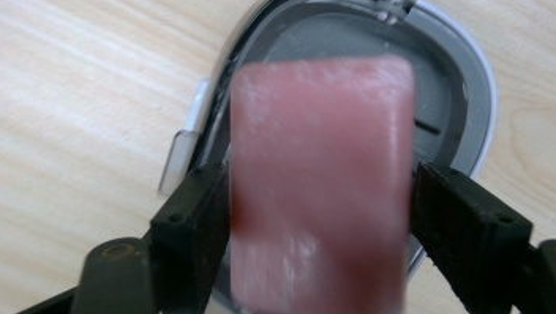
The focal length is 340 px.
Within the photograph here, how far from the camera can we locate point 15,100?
0.522 ft

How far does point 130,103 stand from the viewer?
0.514ft

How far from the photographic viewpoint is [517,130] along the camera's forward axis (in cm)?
15.3

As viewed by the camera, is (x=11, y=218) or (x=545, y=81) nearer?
(x=545, y=81)

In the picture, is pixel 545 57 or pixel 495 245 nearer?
pixel 495 245

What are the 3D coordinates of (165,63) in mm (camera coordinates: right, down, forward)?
(-48, -40, 150)

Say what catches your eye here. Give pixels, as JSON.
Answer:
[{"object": "pink rectangular block", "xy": [321, 190]}]

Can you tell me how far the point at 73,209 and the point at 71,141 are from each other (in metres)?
0.036

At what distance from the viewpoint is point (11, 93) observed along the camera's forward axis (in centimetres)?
15.8

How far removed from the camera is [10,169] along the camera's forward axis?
17.0cm

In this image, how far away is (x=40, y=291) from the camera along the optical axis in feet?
0.632

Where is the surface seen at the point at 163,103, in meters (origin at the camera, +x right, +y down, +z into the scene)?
(-0.051, -0.024, 0.156)

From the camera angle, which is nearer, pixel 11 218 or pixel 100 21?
pixel 100 21

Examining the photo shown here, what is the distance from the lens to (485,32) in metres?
0.141

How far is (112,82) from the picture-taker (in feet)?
0.505

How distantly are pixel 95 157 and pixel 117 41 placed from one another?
0.181ft

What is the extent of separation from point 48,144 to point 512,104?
0.214 meters

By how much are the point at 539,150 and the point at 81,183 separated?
22.0 centimetres
